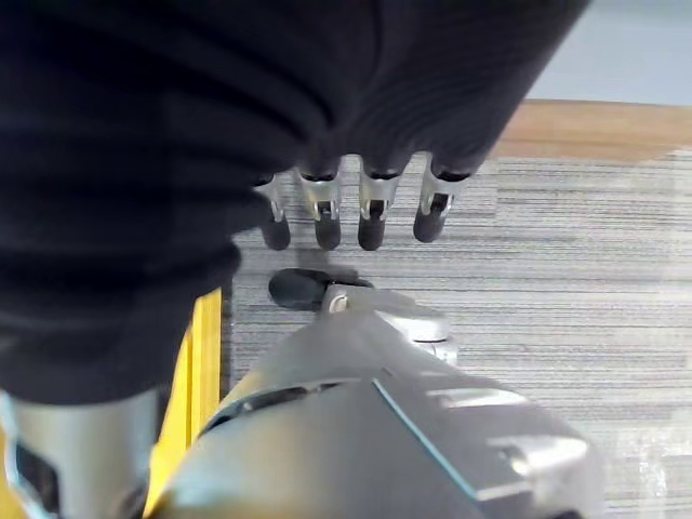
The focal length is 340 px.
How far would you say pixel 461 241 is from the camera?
599 millimetres

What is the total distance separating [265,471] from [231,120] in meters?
0.08

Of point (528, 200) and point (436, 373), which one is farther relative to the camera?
point (528, 200)

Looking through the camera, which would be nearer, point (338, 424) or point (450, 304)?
point (338, 424)

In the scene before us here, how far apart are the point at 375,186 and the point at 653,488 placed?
0.84 metres

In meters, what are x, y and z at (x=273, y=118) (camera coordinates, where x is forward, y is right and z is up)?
(0.062, -0.010, 0.029)

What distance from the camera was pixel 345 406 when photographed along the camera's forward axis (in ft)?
0.33

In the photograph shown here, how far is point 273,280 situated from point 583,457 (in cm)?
49.4

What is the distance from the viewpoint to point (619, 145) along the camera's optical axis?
21.57 inches

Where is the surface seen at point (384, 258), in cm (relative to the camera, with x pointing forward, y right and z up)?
(59.3, 9.6, 3.0)

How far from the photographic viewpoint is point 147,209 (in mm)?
54

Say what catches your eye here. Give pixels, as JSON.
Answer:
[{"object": "grey striped floor", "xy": [562, 249]}]

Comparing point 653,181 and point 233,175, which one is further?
point 653,181

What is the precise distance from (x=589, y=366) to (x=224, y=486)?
28.55 inches

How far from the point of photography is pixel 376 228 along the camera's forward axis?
244 mm

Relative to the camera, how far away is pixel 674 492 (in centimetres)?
61.1

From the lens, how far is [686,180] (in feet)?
2.01

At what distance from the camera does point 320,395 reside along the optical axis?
10.6 cm
